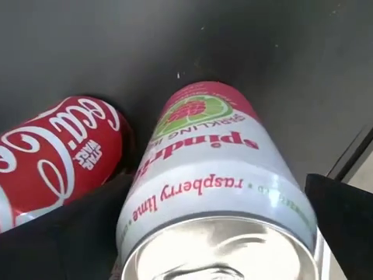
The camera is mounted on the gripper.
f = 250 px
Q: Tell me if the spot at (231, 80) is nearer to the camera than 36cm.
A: yes
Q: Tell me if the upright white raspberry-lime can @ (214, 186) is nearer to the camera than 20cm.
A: yes
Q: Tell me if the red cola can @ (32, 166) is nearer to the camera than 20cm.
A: yes
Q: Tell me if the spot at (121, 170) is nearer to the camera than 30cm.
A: yes
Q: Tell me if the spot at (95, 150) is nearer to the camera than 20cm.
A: yes
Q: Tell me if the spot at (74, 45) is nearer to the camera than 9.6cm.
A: no
